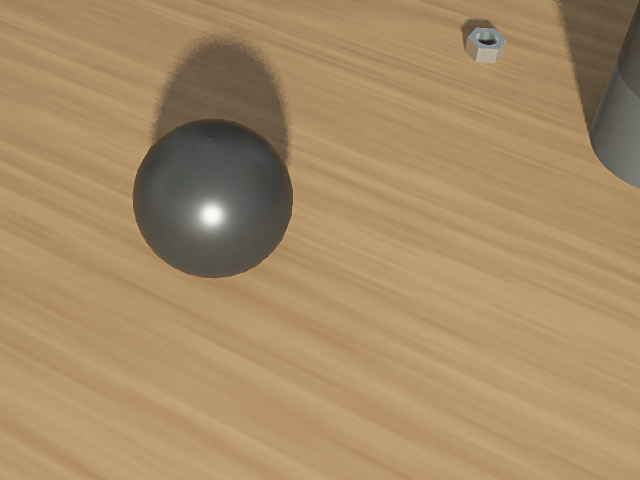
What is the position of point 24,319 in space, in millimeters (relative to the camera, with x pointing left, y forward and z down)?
(105, 296, 28)

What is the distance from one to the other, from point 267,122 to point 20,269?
0.122m

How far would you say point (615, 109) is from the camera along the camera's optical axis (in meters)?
0.340

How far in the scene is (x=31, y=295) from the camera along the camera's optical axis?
303mm

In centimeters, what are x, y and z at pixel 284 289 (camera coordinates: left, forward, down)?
(1.3, 30.9, 1.8)

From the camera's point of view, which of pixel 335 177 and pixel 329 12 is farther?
pixel 329 12

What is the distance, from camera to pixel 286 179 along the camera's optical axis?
11.42 inches

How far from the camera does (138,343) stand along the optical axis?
0.292 meters

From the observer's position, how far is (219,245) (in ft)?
0.905

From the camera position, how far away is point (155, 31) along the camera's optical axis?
15.98 inches

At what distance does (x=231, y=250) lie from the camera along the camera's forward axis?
0.913ft

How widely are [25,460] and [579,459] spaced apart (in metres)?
0.177

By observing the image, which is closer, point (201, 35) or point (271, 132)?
point (271, 132)

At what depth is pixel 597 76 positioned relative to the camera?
0.396 meters

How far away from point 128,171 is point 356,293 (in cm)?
11.0

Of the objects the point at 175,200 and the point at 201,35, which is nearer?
the point at 175,200

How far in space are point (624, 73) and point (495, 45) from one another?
0.259 ft
